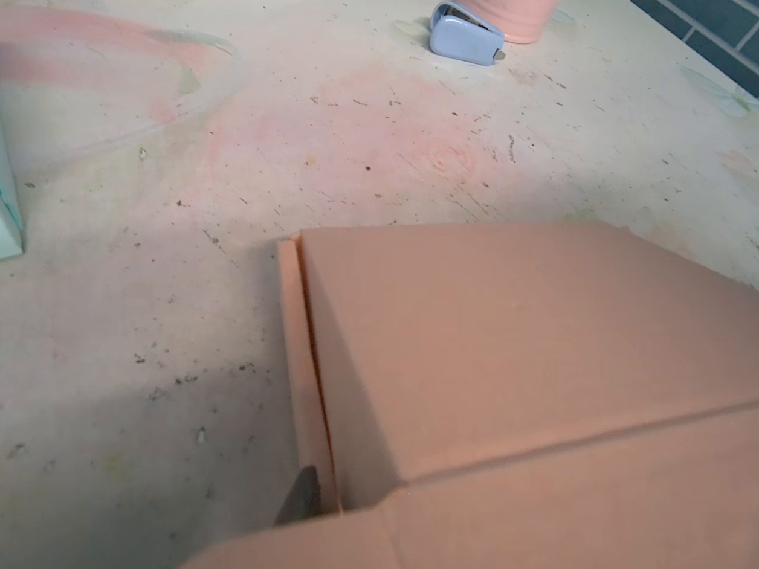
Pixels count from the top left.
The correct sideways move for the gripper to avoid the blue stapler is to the left.
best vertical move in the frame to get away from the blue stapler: down
